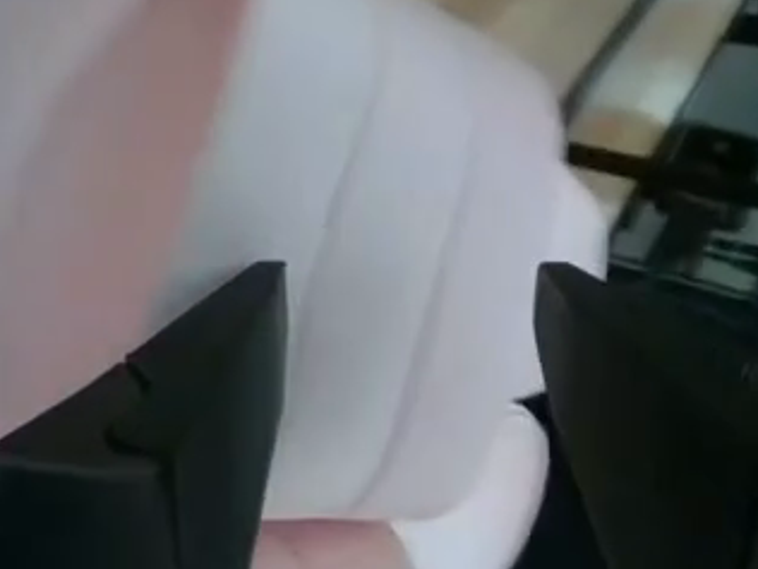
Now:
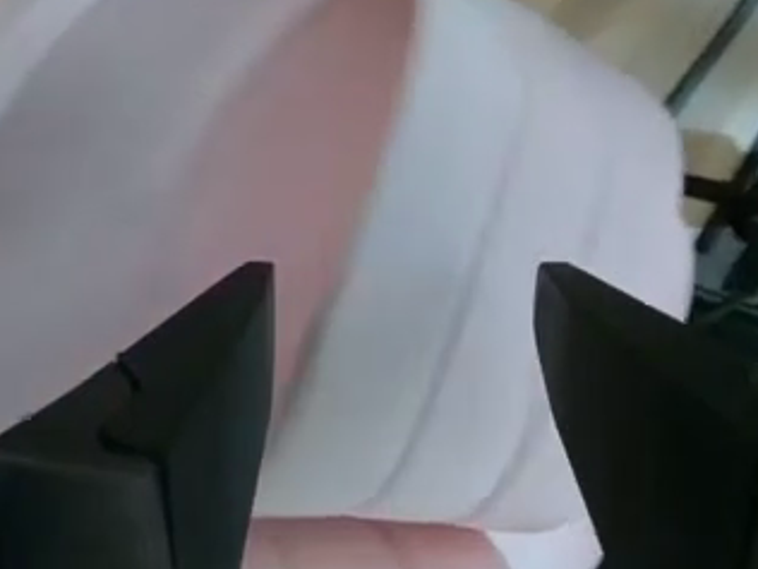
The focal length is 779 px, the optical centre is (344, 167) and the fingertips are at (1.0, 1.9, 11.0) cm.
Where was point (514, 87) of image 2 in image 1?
[366, 59]
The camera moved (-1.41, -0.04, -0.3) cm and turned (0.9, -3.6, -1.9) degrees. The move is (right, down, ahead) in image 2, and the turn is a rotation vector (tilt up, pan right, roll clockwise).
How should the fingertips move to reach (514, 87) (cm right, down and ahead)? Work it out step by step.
Match in image 1: (366, 59)
Lens distortion: small
With the camera's turn undone = (366, 59) rotated by (-0.9, 3.6, 1.9) degrees = (418, 73)
Shift in x = 418 - 514 = -96 px
Pixels from centre = 418 - 344 = 74 px
Depth = (focal length * move right - pixels from centre * move ahead) / shift = (779 * (-1.41) - 74 * (-0.3)) / (-96) = (-1098.39 - (-22.2)) / (-96) = -1076.19 / (-96) = 11.2 cm
Right of the camera = (x - centre x) * depth / focal length = (514 - 344) * 11.2 / 779 = 2.4 cm
Down from the camera = (y - centre y) * depth / focal length = (87 - 167) * 11.2 / 779 = -1.2 cm
From the fingertips = (right, down, depth) - fingertips = (2.4, -1.2, 11.2) - (1.0, 1.9, 11.0) = (1.4, -3.1, 0.2) cm
Between the fingers? no
